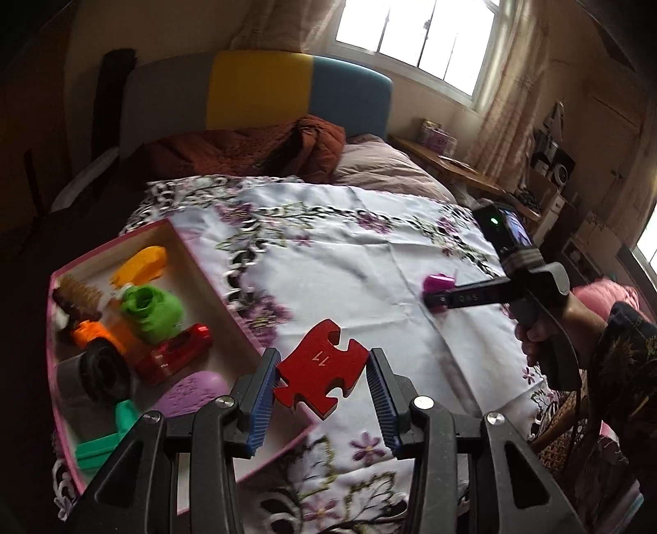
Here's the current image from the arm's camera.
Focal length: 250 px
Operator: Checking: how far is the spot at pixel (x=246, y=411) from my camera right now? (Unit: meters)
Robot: 0.073 m.
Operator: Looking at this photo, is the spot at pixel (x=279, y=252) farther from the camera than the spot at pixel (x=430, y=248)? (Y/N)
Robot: N.
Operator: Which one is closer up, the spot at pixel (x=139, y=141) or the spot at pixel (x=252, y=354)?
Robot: The spot at pixel (x=252, y=354).
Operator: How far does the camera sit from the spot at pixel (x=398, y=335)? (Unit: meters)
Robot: 0.269 m.
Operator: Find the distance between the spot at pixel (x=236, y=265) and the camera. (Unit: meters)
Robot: 0.296 m.
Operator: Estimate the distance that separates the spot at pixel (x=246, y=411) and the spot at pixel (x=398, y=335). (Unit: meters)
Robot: 0.224 m.
